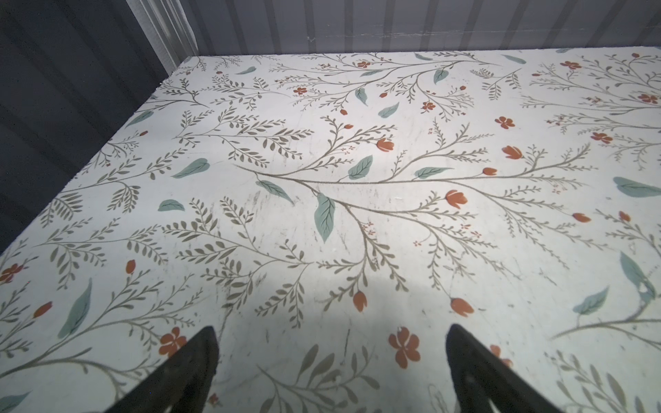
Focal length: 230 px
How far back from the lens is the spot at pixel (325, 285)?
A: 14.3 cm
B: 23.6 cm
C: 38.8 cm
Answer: A: 14.3 cm
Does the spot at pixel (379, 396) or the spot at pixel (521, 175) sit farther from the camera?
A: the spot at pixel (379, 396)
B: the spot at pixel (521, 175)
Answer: B: the spot at pixel (521, 175)
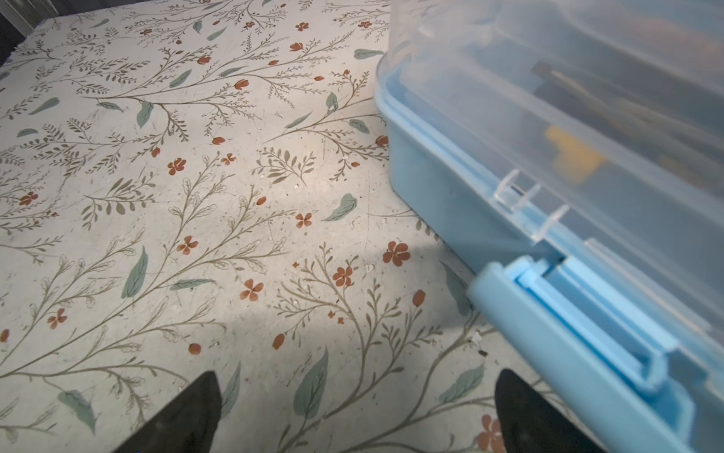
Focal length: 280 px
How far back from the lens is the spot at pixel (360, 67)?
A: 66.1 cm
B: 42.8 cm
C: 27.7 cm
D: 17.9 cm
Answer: C: 27.7 cm
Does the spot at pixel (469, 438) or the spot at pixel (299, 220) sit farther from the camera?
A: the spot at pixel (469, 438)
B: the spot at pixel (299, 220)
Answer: B: the spot at pixel (299, 220)
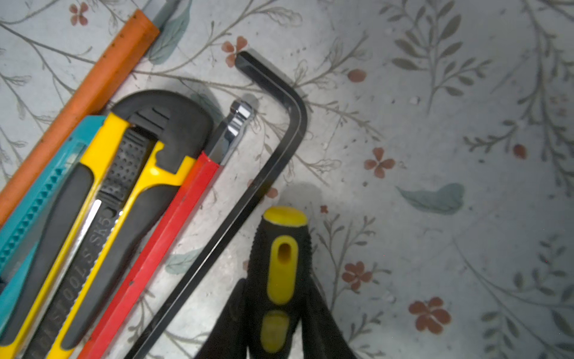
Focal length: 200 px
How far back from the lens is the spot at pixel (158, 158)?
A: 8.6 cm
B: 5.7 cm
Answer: A: 8.6 cm
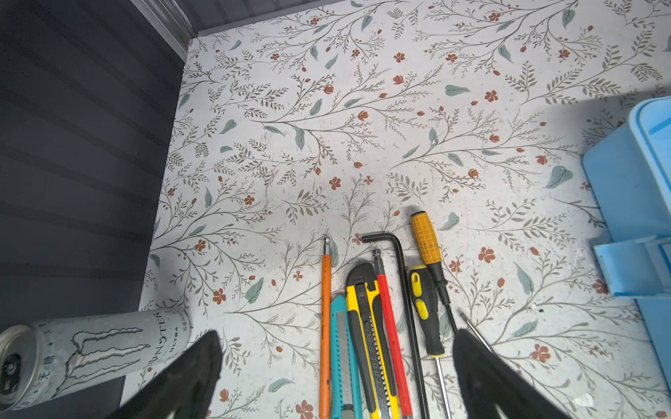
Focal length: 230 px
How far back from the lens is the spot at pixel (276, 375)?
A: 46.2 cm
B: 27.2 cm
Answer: B: 27.2 cm
